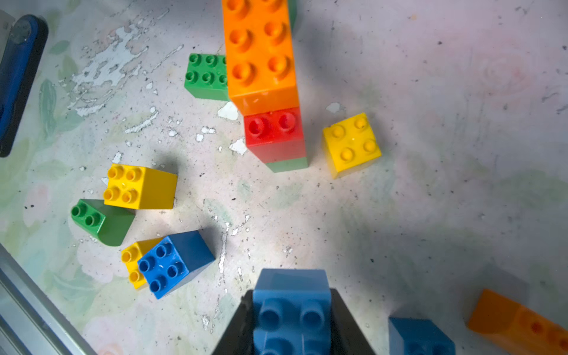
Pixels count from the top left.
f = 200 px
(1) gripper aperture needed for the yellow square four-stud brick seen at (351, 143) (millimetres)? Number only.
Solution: 35
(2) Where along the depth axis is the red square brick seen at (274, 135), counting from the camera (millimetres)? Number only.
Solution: 107
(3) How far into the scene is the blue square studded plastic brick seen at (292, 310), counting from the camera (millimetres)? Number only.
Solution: 79
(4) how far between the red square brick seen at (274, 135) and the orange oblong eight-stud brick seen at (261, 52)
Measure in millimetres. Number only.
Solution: 36
